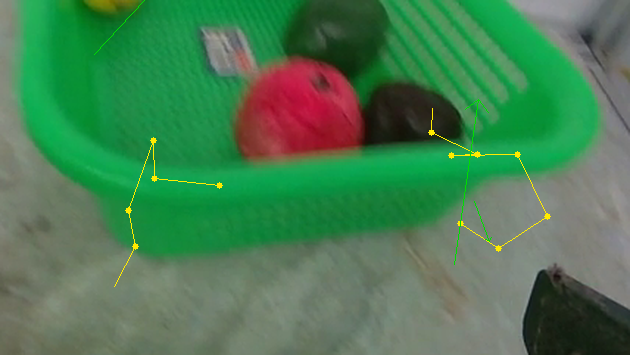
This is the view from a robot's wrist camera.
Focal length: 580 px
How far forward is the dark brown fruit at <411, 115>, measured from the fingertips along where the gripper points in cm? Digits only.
20.0
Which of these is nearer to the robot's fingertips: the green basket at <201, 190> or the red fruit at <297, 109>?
green basket
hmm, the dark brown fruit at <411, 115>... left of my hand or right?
right
